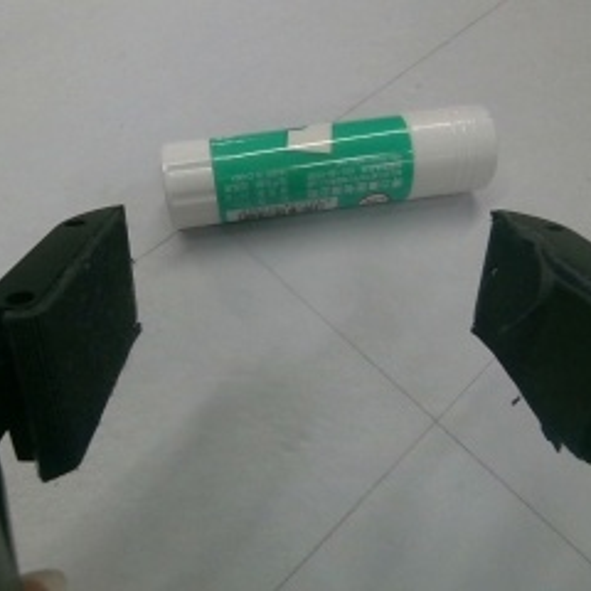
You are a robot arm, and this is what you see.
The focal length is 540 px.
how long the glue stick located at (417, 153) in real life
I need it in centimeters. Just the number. 9.6
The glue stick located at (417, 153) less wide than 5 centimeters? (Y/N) Y
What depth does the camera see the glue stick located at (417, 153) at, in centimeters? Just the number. 15.3
